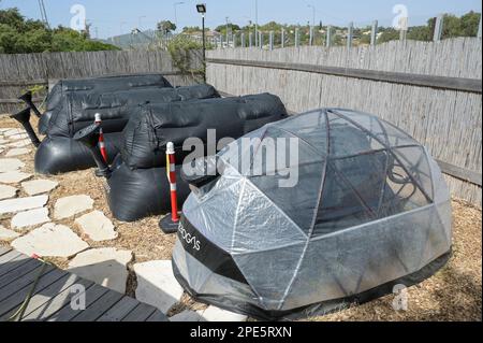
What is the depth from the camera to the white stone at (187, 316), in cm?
316.5
